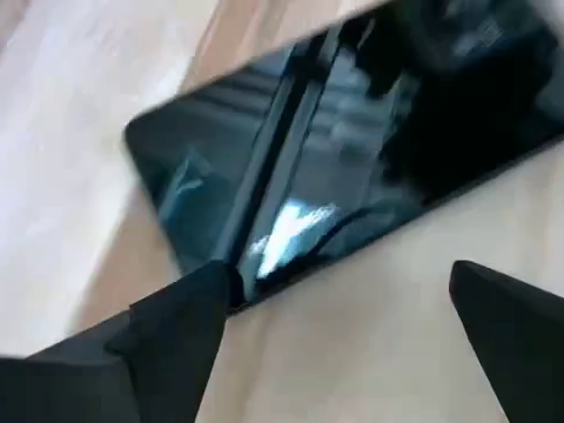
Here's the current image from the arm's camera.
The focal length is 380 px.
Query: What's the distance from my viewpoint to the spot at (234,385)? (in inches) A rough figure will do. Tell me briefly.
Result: Along the camera's viewing axis, the spot at (234,385) is 6 inches out.
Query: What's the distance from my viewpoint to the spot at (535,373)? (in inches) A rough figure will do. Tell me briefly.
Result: Along the camera's viewing axis, the spot at (535,373) is 3 inches out.
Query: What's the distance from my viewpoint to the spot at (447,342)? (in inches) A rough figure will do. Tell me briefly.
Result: Along the camera's viewing axis, the spot at (447,342) is 7 inches out.
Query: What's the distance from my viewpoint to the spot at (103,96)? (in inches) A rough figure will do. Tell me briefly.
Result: Along the camera's viewing axis, the spot at (103,96) is 8 inches out.
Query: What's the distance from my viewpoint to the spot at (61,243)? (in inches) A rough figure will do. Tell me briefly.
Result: Along the camera's viewing axis, the spot at (61,243) is 7 inches out.
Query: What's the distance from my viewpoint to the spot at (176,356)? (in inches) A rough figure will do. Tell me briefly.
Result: Along the camera's viewing axis, the spot at (176,356) is 3 inches out.
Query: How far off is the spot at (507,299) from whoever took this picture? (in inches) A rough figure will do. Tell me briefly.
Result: The spot at (507,299) is at a depth of 3 inches.
